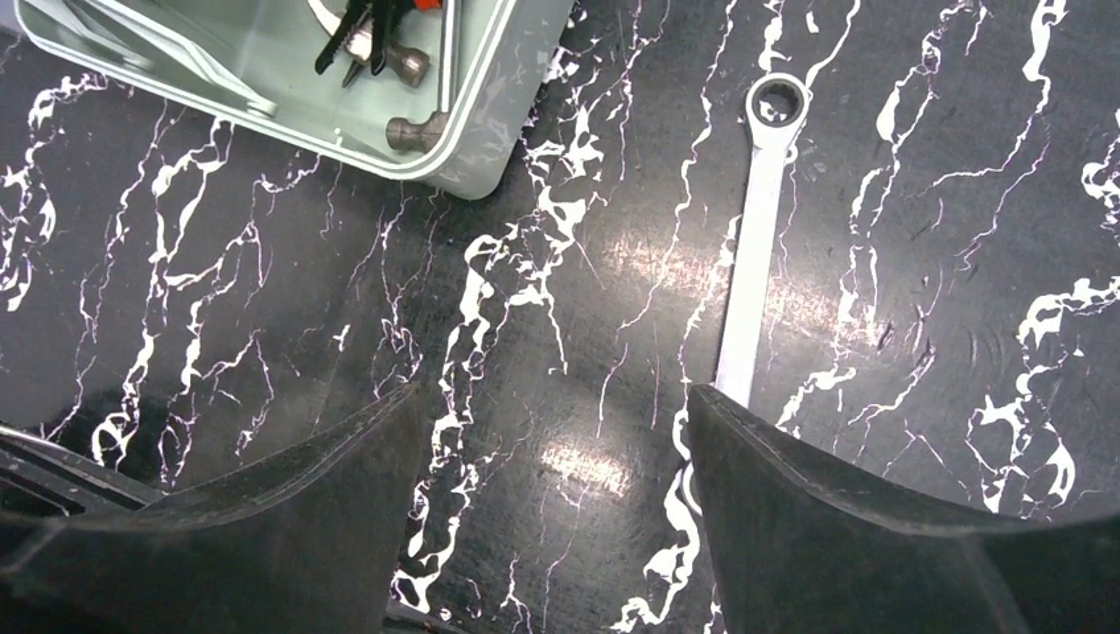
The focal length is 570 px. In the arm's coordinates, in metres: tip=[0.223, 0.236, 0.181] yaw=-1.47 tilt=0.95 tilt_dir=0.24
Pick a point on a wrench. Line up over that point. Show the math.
Wrench: pixel (779, 93)
Where the gripper would land: (598, 373)
Error right in the picture ≈ 0.098 m
Error up in the picture ≈ 0.148 m
Picture right, in the arm's axes = (cos(yaw), sin(yaw)) = (cos(-1.47), sin(-1.47)) = (0.101, -0.995)
Picture up, in the arm's axes = (-sin(yaw), cos(yaw)) = (0.995, 0.101)
Move = error right * picture right + error up * picture up = 0.098 * (0.101, -0.995) + 0.148 * (0.995, 0.101) = (0.157, -0.083) m
Goal = tip + move = (0.223, 0.236) + (0.157, -0.083) = (0.380, 0.153) m
Length of the move = sqrt(0.157^2 + (-0.083)^2) = 0.178 m
Lined up to begin with (within 0.02 m)? 0.178 >= 0.02, so no
